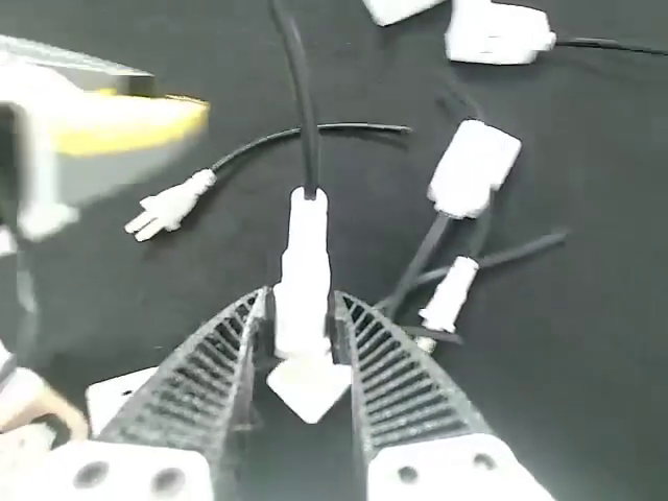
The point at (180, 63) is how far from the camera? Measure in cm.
Looking through the camera, the point at (180, 63) is about 31.9 cm away.
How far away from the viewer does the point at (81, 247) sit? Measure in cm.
The point at (81, 247) is at a depth of 27.8 cm.
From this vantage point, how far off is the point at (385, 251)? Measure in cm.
The distance from the camera to the point at (385, 251) is 27.1 cm.
